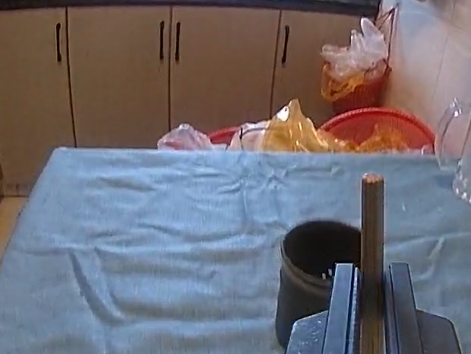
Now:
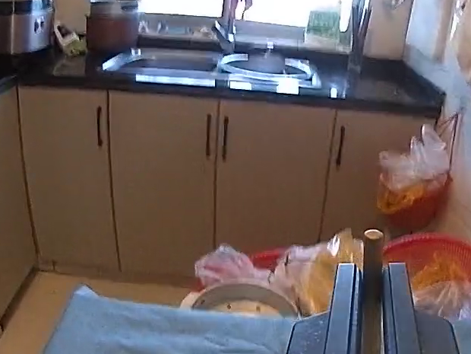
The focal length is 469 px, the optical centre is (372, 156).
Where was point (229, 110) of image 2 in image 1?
[181, 15]
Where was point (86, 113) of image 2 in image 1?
[46, 30]
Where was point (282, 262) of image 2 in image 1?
[237, 136]
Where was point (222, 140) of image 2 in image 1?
[175, 44]
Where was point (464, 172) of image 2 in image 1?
[402, 58]
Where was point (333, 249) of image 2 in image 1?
[282, 116]
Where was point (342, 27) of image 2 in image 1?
out of view
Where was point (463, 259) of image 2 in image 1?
[403, 130]
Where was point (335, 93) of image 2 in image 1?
out of view
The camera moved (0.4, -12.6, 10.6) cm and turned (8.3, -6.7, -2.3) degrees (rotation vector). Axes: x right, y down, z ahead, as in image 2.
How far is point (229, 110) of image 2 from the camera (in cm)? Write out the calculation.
Same point in image 1: (181, 15)
Lens distortion: too large to triangulate
Depth ≈ 138.1 cm
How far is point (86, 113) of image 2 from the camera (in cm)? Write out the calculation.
Same point in image 1: (46, 30)
Lens distortion: too large to triangulate
Depth ≈ 128.0 cm
